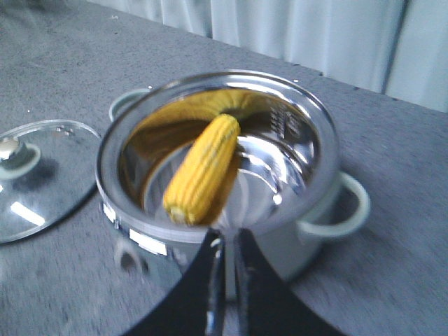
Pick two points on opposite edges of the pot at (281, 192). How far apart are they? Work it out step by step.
Actual span ≈ 21.6 cm
Opposite edges: (109, 217), (338, 145)
Span in pixels = √((338 - 109)² + (217 - 145)²) = 240 px
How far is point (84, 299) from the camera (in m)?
0.376
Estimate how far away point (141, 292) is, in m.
0.376
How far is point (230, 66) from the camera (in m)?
0.674
